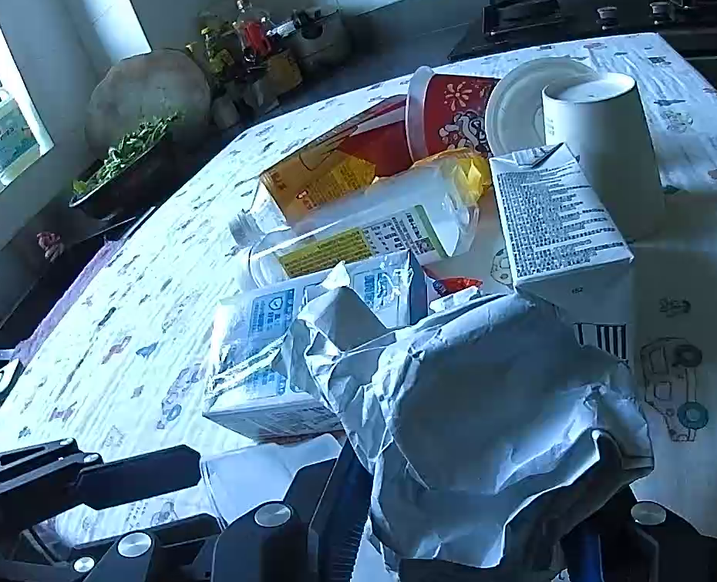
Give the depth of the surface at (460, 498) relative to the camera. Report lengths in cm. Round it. 8cm
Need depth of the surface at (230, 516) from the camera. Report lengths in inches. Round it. 8in
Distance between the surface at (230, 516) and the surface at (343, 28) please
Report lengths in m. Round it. 1.28m
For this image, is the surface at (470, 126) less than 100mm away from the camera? No
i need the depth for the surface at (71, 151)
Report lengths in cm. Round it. 109cm
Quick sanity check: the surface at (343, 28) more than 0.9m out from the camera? Yes
